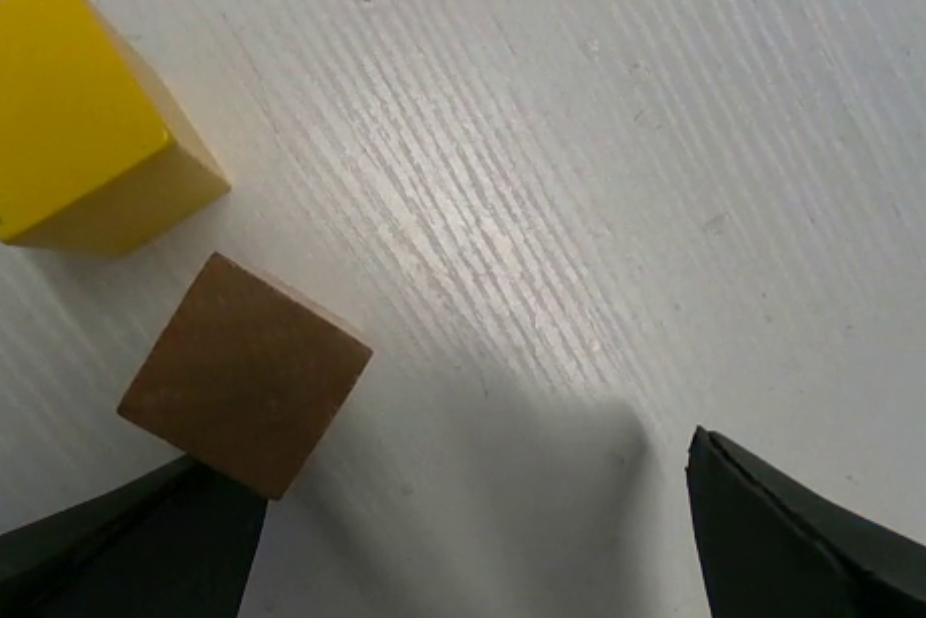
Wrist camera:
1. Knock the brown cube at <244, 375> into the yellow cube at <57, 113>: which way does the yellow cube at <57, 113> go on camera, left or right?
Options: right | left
left
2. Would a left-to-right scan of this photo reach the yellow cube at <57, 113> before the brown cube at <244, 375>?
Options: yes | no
yes
